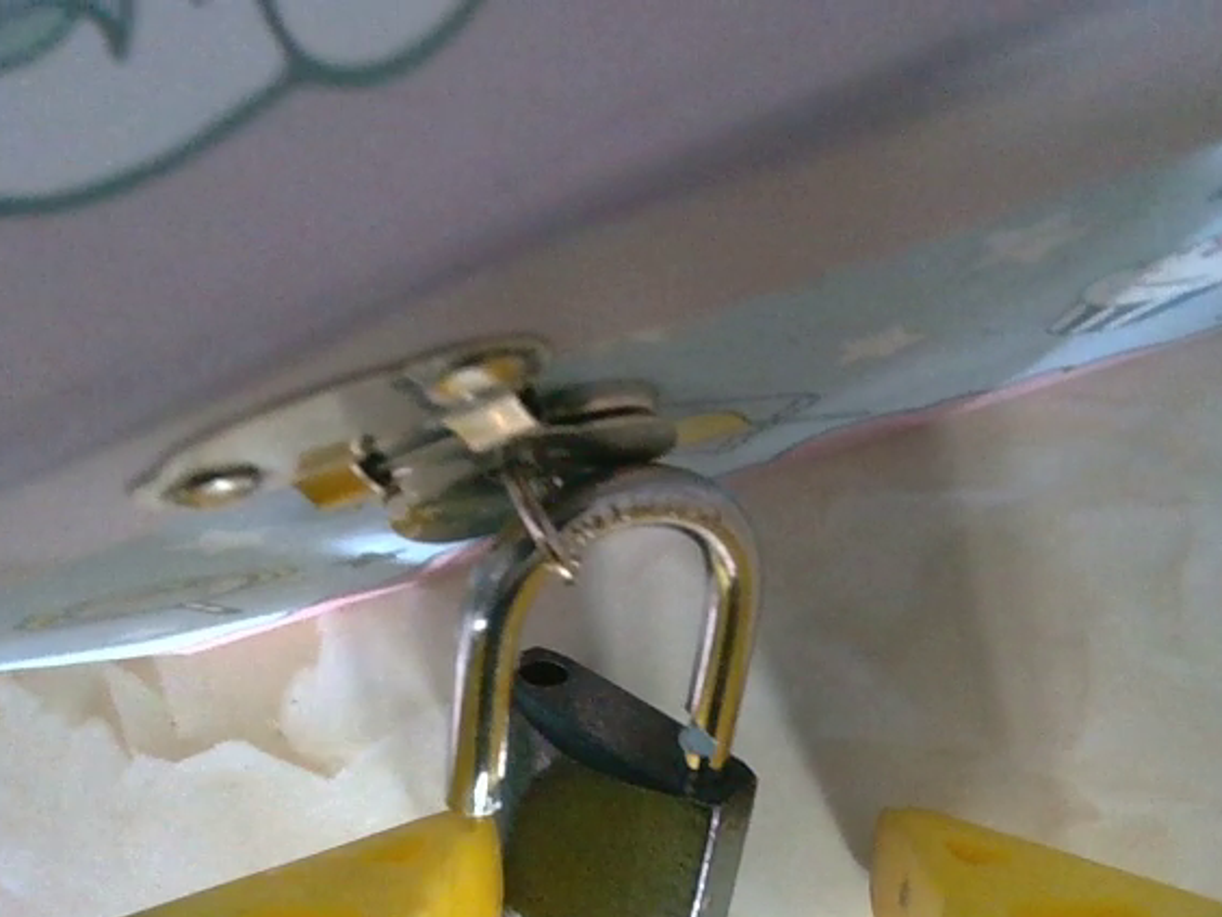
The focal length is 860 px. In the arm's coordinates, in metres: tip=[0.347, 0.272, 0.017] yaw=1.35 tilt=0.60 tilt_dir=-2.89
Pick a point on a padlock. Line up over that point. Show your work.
Padlock: at (620, 850)
Going straight down, the gripper lands at: (688, 851)
Offset right in the image: about -0.005 m
Offset up in the image: about 0.003 m
Image right, in the arm's axes = (cos(yaw), sin(yaw)) = (cos(1.35), sin(1.35)) = (0.219, 0.976)
Image up, in the arm's axes = (-sin(yaw), cos(yaw)) = (-0.976, 0.219)
Move = offset right * image right + offset up * image up = -0.005 * (0.219, 0.976) + 0.003 * (-0.976, 0.219) = (-0.004, -0.004) m
New position = tip + move = (0.347, 0.272) + (-0.004, -0.004) = (0.343, 0.268) m
Length of the move = sqrt((-0.004)^2 + (-0.004)^2) = 0.006 m
Already lined up (within 0.02 m)? 0.006 < 0.02, so yes
